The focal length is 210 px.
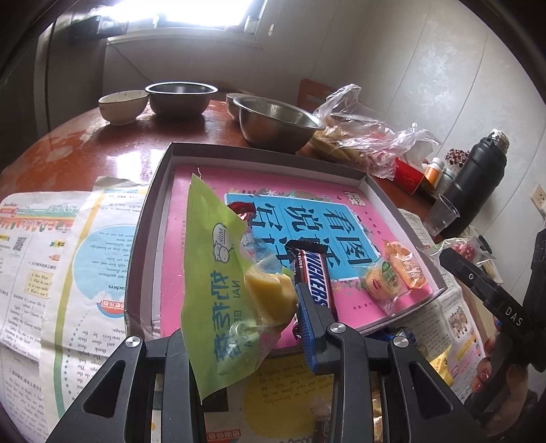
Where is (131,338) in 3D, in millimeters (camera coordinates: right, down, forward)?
(-57, 44, 66)

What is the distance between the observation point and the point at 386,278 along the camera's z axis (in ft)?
0.54

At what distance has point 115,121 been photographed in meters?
0.28

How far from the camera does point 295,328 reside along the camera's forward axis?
12.8 cm

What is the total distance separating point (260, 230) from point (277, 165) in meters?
0.12

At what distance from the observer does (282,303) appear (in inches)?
3.66

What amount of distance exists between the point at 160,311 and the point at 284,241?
123 mm

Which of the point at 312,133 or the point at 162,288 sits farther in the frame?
the point at 312,133

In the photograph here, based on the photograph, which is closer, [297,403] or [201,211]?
[201,211]

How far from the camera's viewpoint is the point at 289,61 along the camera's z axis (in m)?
0.95

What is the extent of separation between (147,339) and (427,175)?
2.277 ft

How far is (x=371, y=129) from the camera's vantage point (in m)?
0.34

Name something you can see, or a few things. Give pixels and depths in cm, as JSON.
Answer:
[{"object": "pink liner", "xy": [364, 217], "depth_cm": 27.2}, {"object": "green milk-candy bag", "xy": [218, 283], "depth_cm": 8.0}, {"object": "ceramic bowl", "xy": [123, 106], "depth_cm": 26.2}]

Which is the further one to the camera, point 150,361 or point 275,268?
point 275,268

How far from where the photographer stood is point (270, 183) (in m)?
0.26

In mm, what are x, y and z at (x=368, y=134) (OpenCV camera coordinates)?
(185, -185, 328)

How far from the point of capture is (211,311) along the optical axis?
7.2cm

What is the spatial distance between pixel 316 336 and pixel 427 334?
205 millimetres
